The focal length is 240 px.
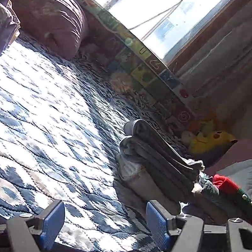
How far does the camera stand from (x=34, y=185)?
313 millimetres

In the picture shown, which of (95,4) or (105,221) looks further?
(95,4)

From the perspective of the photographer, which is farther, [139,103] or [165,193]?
[139,103]

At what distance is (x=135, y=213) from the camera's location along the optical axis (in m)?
0.491

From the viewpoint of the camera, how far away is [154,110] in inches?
80.07

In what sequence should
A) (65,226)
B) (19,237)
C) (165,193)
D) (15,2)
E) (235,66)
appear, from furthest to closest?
(235,66) > (15,2) > (165,193) > (65,226) > (19,237)

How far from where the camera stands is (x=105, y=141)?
2.267 feet

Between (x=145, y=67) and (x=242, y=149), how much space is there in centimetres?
96.9

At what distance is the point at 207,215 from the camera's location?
0.618 meters

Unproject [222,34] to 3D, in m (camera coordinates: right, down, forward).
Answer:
(0.838, -0.798, 1.815)

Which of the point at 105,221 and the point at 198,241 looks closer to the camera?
the point at 198,241

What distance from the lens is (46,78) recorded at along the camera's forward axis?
76.4 centimetres

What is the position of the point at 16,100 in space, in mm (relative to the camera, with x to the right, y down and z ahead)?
(-231, -57, 463)

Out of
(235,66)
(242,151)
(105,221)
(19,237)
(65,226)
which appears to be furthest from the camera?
(235,66)

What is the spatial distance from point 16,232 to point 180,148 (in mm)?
1880

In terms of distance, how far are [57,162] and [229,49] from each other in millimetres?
1876

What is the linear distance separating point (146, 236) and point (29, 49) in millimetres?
842

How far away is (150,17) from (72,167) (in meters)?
1.614

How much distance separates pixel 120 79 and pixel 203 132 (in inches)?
33.79

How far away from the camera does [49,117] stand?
0.525 meters

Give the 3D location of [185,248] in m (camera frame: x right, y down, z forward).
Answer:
(0.021, 0.041, 0.072)

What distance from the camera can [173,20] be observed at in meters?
1.812

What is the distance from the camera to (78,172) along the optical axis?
448 mm
